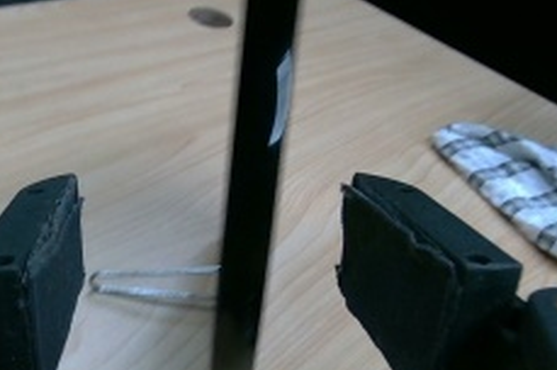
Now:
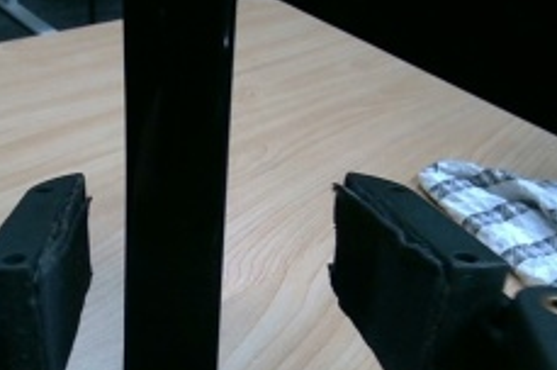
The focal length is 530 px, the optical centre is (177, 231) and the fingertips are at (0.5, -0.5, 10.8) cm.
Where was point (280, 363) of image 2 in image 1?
[301, 274]
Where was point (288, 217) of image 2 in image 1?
[312, 163]
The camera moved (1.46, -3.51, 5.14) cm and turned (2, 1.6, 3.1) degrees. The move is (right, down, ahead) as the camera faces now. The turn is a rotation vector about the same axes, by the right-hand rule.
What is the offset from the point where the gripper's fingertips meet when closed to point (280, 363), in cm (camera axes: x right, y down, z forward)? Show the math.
Match in image 1: (301, 274)
Lens distortion: small
Without the rotation = (301, 274) rotated by (-2, -1.6, -3.1) degrees = (288, 286)
Disparity in y = 286 − 363 = -77 px
Pixels from centre = 286 − 231 = 55 px
Depth = (focal length × move down − pixels from centre × move ahead) ÷ disparity = (530 × (-3.51) − 55 × 5.14) ÷ (-77) = (-1860.3 − 282.7) ÷ (-77) = -2143 ÷ (-77) = 27.8 cm
Right of the camera = (x − centre x) × depth ÷ focal length = (280 − 177) × 27.8 ÷ 530 = 5.4 cm
Down from the camera = (y − centre y) × depth ÷ focal length = (363 − 231) × 27.8 ÷ 530 = 6.9 cm
From the fingertips = (right, down, depth) − fingertips = (5.4, 6.9, 27.8) − (0.5, -0.5, 10.8) = (4.9, 7.4, 17.0) cm
Between the fingers? no
